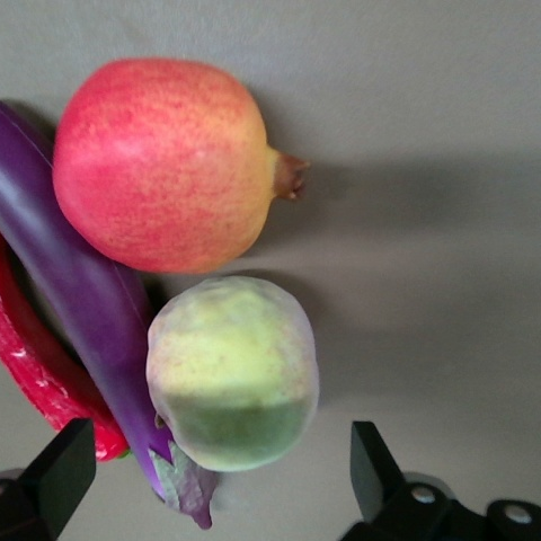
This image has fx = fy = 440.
If I put my fingers on the right side of the red apple-like fruit at 163,163, from the camera's view, are they between the red apple-like fruit at 163,163 and the long glossy purple eggplant?
=> no
Taking the top-left corner as the origin, which would have the maximum y pixel coordinate, the red apple-like fruit at 163,163 or the long glossy purple eggplant?
=> the long glossy purple eggplant
Seen from the camera, is the motion right or left when the hand shifts sideways from where the long glossy purple eggplant is to where the red apple-like fruit at 163,163 is?
=> right
If the shiny red chili pepper at 10,327 were pushed directly toward the centre of the photo, which way would it move in the image, right or left?
=> right
